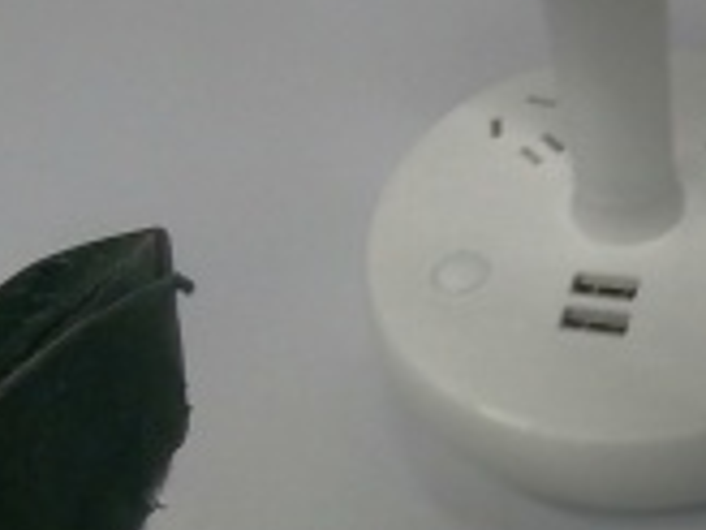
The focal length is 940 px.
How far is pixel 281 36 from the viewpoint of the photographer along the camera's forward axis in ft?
1.076

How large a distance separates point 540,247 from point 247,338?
82 mm

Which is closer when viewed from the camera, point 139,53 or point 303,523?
point 303,523

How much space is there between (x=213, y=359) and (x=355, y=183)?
6.4 cm

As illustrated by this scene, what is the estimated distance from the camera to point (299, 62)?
0.314 meters

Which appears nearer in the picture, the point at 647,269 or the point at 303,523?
the point at 647,269

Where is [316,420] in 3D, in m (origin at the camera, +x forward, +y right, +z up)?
(0.216, -0.007, -0.034)

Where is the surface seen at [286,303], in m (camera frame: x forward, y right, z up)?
(0.242, -0.015, -0.009)

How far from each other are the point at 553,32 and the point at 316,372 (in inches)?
4.03

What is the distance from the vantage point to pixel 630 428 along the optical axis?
0.518 feet

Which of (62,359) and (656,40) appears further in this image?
(656,40)

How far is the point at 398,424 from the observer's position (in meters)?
0.208

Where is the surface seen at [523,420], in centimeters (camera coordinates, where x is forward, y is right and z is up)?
(16.7, 3.1, -2.8)

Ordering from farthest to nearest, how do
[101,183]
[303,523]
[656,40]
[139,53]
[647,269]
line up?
[139,53]
[101,183]
[303,523]
[647,269]
[656,40]

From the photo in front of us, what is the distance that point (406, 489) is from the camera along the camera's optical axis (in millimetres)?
197

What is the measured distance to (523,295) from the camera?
184 millimetres

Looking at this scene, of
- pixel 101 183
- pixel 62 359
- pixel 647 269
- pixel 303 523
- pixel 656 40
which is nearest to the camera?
pixel 62 359

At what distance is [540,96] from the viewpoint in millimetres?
221

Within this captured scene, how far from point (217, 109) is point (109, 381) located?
234 millimetres

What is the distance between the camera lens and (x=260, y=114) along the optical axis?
300 mm

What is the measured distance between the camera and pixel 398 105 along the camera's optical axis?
11.22 inches

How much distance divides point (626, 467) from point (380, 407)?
67mm

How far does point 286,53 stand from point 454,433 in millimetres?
177
